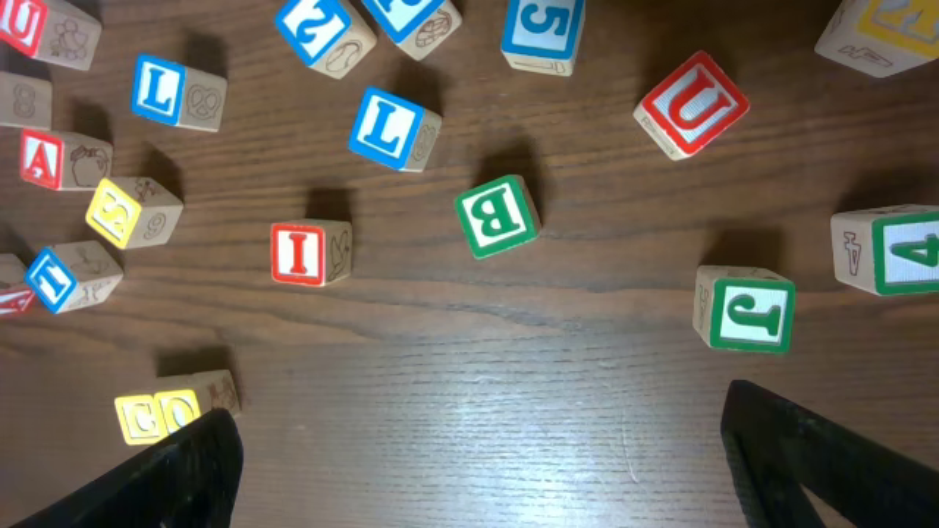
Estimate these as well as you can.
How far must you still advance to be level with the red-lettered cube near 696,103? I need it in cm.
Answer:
about 12.2 cm
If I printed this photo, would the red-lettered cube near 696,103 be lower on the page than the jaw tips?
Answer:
no
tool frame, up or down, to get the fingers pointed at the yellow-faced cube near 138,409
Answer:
down
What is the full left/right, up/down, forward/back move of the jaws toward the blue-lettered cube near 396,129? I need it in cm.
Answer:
left 3.1 cm / up 3.6 cm / forward 14.7 cm
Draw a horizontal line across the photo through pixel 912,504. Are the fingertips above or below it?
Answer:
above
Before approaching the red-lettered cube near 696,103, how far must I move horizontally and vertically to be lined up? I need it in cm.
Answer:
right 9.0 cm / up 5.1 cm
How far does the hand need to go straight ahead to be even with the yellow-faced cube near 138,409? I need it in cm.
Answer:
about 14.1 cm
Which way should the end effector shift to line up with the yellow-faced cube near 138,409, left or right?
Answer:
left
